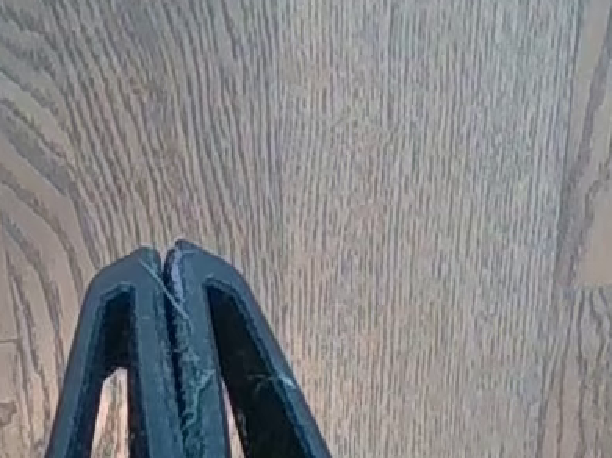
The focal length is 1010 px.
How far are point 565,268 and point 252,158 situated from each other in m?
0.153

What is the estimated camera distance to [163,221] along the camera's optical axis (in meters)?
0.450

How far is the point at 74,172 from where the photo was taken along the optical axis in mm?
435

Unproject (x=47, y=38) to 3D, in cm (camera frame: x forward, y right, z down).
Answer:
(41.6, -10.8, -8.0)

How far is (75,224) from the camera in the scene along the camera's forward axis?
44.3 cm

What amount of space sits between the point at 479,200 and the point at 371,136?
0.058 meters

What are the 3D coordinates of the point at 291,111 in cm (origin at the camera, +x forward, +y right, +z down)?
(44.5, -0.9, -4.9)

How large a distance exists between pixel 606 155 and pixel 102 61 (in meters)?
0.223

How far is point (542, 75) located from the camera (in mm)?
461

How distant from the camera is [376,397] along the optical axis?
1.626 ft

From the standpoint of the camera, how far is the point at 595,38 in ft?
1.511

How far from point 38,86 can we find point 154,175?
63 mm

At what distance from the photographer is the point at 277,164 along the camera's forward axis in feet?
1.480

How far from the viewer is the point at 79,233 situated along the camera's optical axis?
1.458 feet

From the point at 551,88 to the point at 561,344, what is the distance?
122 millimetres

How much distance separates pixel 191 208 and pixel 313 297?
72 mm

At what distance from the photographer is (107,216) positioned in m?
0.444

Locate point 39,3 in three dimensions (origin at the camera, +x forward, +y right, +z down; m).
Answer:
(0.411, -0.110, -0.093)
